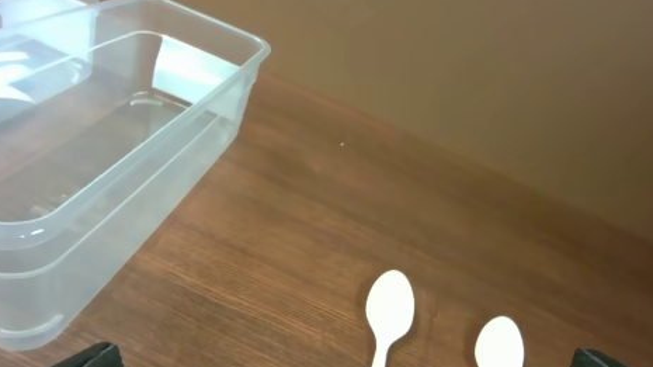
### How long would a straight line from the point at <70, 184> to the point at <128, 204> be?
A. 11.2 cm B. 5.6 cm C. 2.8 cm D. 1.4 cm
A. 11.2 cm

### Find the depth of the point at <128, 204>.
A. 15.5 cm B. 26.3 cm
B. 26.3 cm

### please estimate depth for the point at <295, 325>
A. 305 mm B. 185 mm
A. 305 mm

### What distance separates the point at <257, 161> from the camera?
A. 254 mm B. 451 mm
B. 451 mm

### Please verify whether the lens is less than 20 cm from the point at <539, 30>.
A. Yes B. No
B. No

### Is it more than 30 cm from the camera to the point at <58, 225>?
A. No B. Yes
A. No

